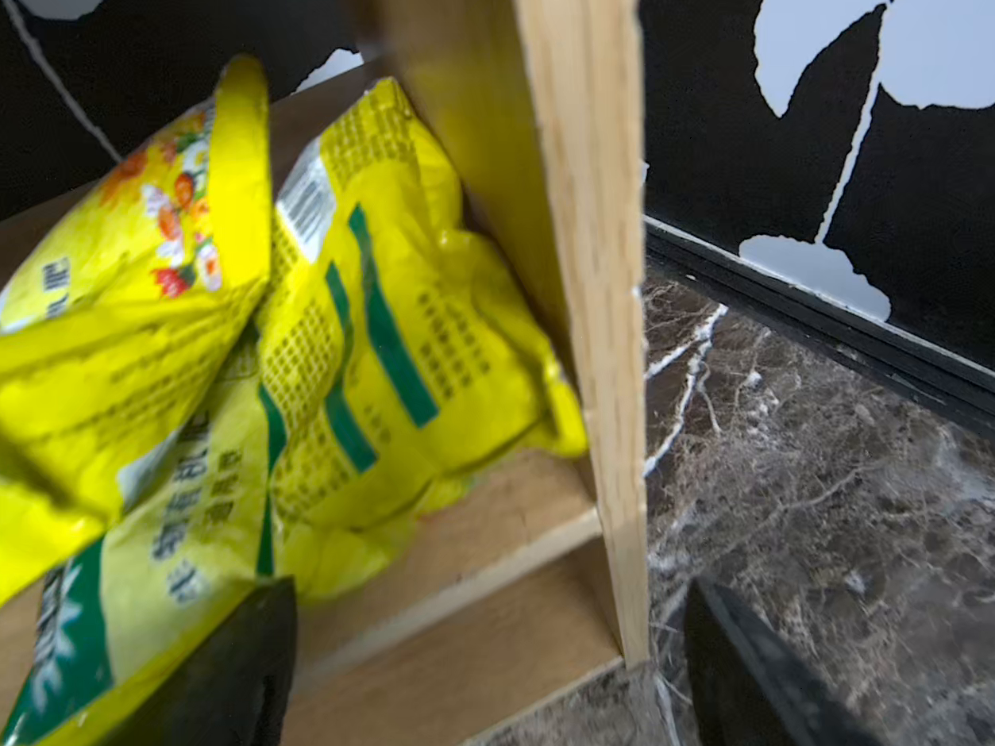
Question: How far is the yellow fertilizer bag at pixel (63, 398) from the fingertips, broken down into sideways, up-down and forward-back?
[A] right: 8.0 cm, up: 2.7 cm, forward: 2.0 cm
[B] left: 8.0 cm, down: 2.7 cm, forward: 2.0 cm
[C] right: 8.0 cm, down: 2.7 cm, forward: 2.0 cm
[D] left: 8.0 cm, up: 2.7 cm, forward: 2.0 cm
Answer: [D]

